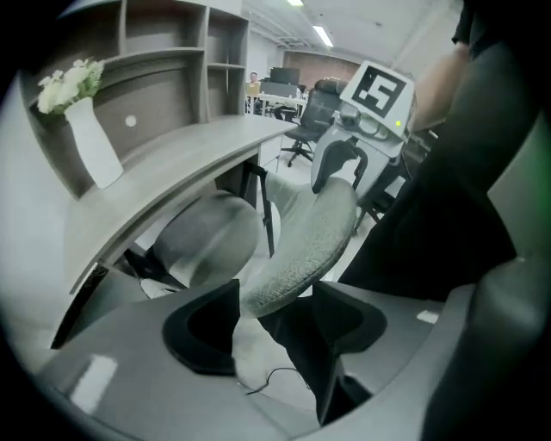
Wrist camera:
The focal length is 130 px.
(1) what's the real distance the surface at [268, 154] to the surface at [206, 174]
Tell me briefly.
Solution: Straight line: 319 mm.
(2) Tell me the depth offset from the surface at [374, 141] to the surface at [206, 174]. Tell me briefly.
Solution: 184 mm more distance.
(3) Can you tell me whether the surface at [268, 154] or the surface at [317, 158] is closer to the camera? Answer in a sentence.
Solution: The surface at [317, 158] is nearer.
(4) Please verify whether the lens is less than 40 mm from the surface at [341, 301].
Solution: No.
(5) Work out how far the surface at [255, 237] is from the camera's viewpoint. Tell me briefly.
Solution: 532 mm.
